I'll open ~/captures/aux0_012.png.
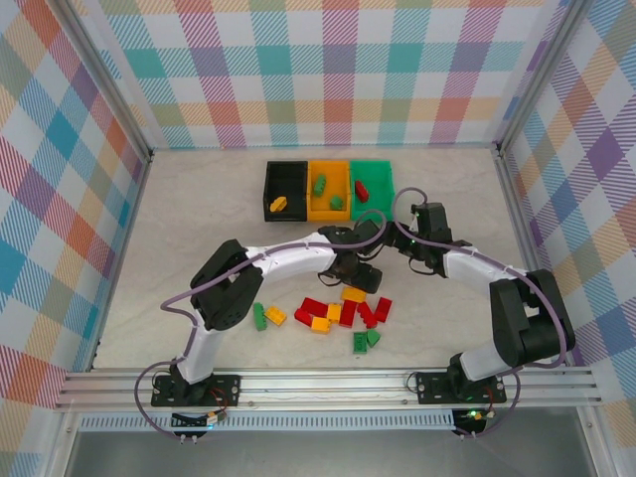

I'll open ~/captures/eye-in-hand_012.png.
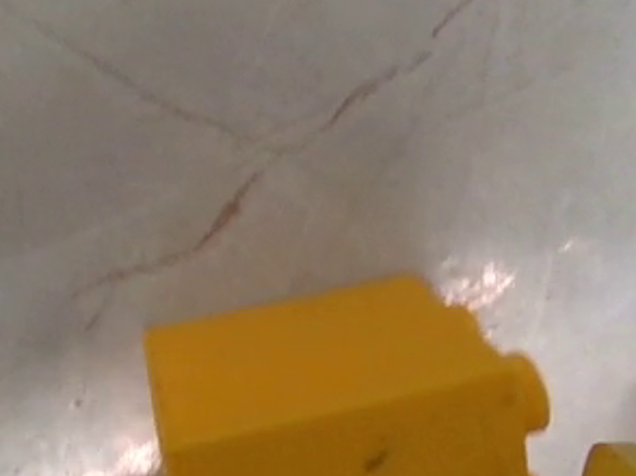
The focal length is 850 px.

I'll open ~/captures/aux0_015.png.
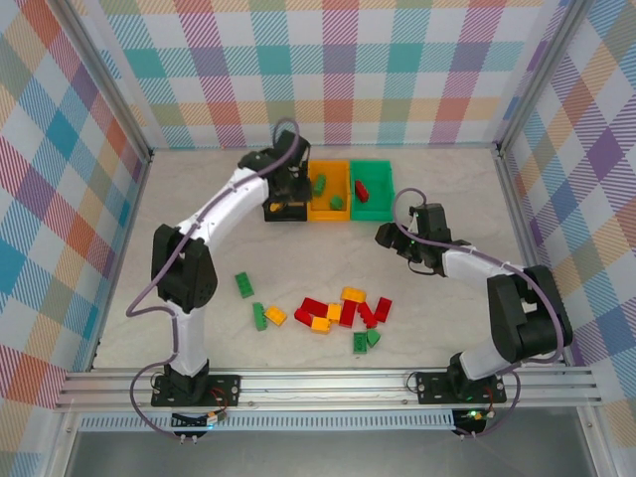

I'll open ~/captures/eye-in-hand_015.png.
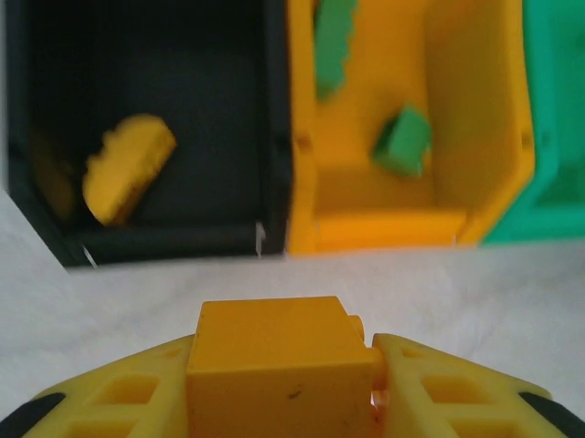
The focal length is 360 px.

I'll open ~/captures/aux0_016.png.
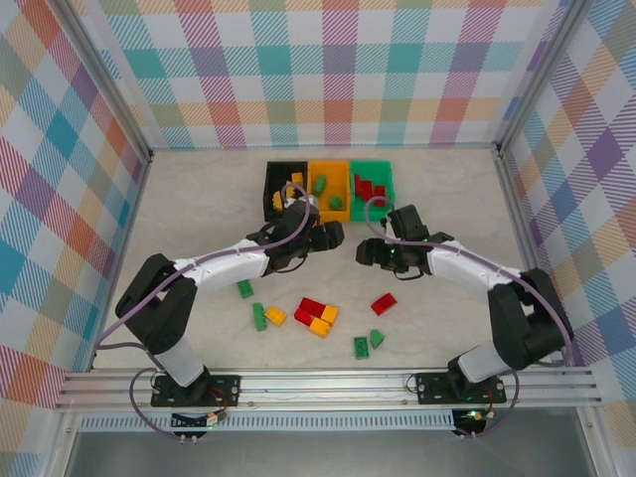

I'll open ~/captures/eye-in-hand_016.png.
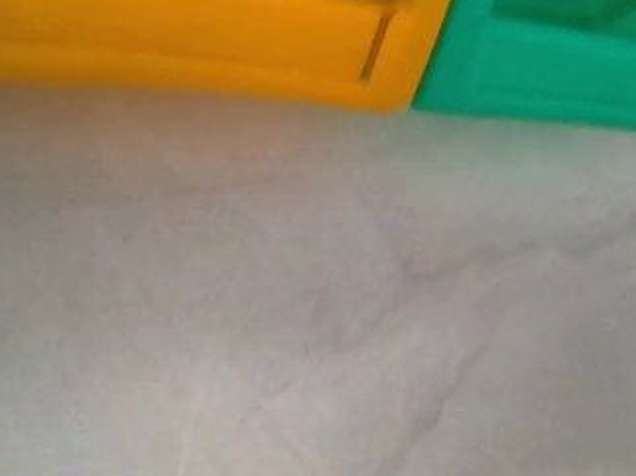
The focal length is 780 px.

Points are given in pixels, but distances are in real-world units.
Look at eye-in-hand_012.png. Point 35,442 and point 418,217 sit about 0.06 m from each other.
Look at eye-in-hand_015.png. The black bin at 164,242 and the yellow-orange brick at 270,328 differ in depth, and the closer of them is the yellow-orange brick.
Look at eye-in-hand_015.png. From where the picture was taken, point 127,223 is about 0.22 m away.
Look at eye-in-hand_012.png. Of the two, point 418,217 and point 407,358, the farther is point 418,217.
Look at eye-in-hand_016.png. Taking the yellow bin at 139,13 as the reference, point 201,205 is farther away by 0.04 m.
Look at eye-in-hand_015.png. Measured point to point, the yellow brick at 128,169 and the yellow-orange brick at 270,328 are 0.15 m apart.
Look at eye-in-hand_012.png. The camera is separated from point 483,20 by 0.11 m.
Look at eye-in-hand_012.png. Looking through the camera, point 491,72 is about 0.12 m away.
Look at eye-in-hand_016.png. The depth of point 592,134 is 0.28 m.
